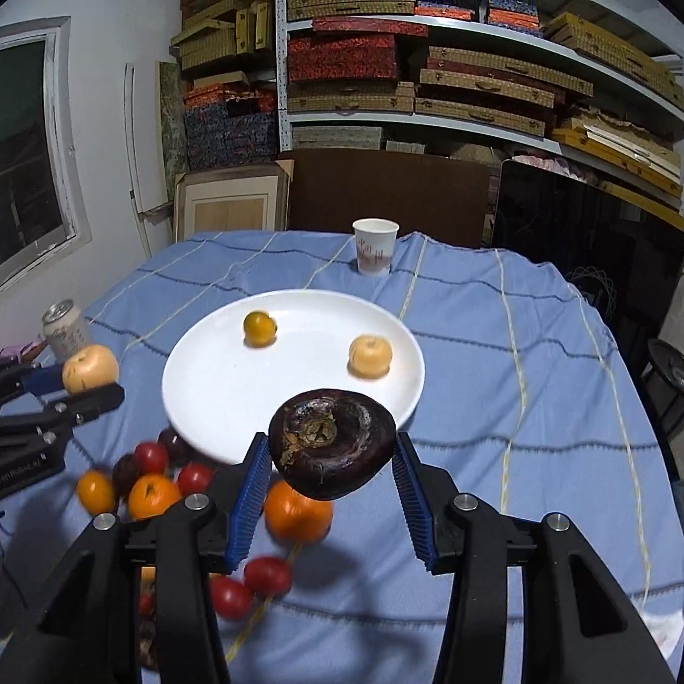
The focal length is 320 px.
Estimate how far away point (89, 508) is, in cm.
18.8
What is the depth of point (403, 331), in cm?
34.2
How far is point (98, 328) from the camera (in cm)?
42.1
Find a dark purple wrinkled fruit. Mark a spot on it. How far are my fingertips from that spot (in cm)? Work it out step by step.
Where the fingertips would meet: at (335, 448), depth ≈ 12.9 cm
Dark purple wrinkled fruit: at (331, 443), depth ≈ 11.1 cm
Ahead = object depth - fingertip depth = 11.1 - 12.9 = -1.8 cm
Right of the fingertips ≈ -0.2 cm
Down from the fingertips ≈ -0.7 cm
Distance = sqrt(ahead^2 + right^2 + down^2) = sqrt((-1.8)^2 + (-0.2)^2 + (-0.7)^2) = 1.9 cm
